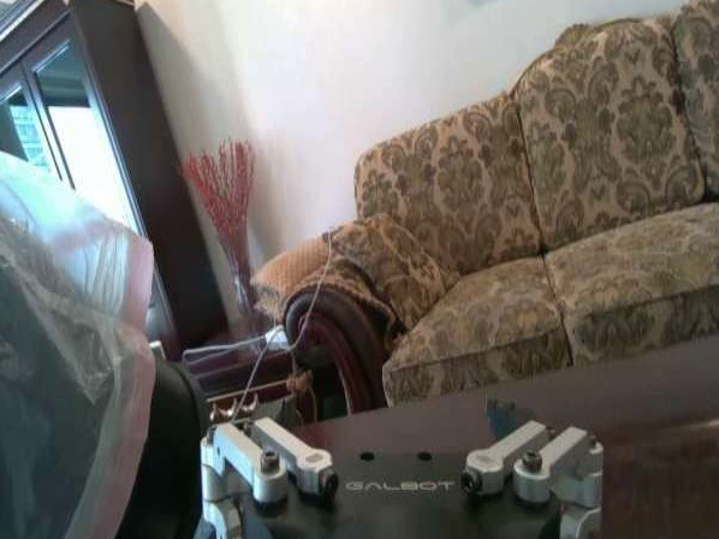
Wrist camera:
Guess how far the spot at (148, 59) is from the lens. Approximately 2412 mm.
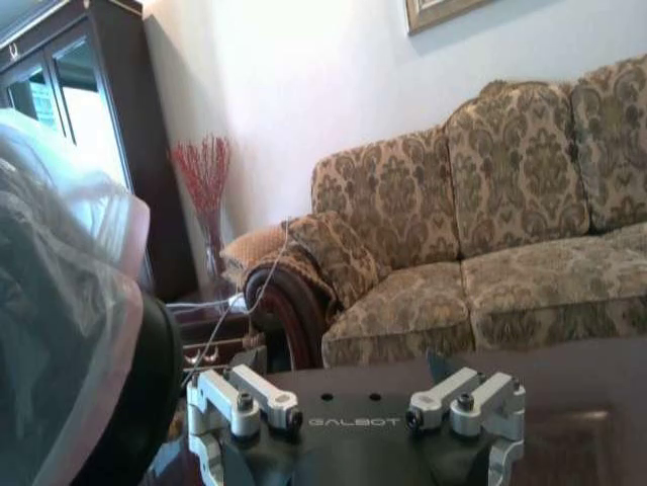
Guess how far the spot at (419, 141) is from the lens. Approximately 1670 mm.
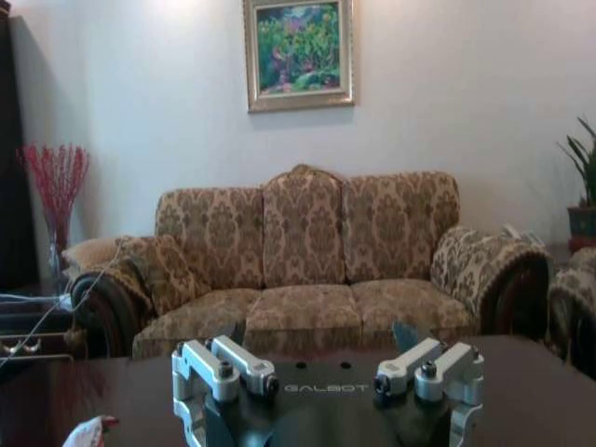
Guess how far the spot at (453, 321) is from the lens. Approximately 1350 mm.
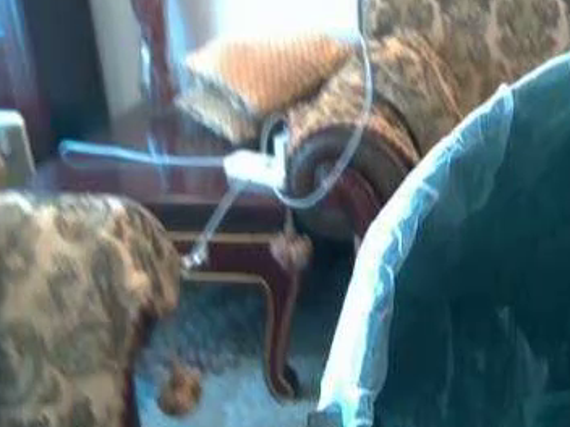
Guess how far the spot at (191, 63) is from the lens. Approximately 1744 mm.
